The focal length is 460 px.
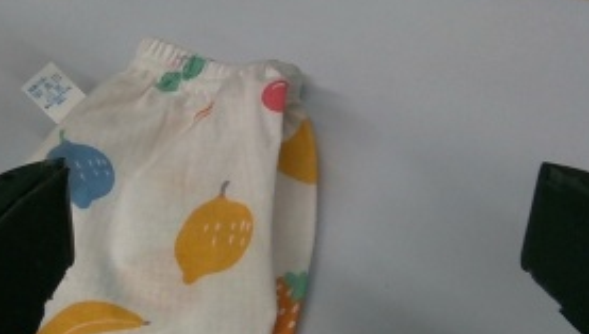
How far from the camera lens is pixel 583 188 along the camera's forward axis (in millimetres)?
79

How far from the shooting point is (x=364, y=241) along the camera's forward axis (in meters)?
0.179

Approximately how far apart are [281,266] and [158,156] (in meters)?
0.070

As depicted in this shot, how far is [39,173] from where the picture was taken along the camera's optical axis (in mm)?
71

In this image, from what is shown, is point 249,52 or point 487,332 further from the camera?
point 249,52

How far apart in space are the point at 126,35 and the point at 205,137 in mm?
141

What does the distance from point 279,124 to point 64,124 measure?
3.85 inches

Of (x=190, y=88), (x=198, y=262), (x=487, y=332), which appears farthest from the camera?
(x=190, y=88)

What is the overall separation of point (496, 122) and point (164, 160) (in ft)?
0.452

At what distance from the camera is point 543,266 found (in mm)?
85

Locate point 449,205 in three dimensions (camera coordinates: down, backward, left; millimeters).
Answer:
(14, -181, -58)

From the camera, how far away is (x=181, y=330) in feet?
0.559

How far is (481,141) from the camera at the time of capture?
0.632 ft

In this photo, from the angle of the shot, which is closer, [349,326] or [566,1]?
[349,326]

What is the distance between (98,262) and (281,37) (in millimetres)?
147

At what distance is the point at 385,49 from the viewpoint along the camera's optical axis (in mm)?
231

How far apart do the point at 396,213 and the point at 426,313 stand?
1.49 inches

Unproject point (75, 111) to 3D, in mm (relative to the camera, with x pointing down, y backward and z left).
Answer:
(-25, -200, 99)

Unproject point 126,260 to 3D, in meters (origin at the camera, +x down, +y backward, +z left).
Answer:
(0.039, -0.189, 0.070)

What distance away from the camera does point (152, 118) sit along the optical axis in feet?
0.669

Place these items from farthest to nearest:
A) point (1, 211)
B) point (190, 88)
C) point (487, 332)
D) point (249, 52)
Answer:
point (249, 52), point (190, 88), point (487, 332), point (1, 211)

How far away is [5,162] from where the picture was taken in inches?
9.15

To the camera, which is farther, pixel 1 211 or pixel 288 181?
pixel 288 181
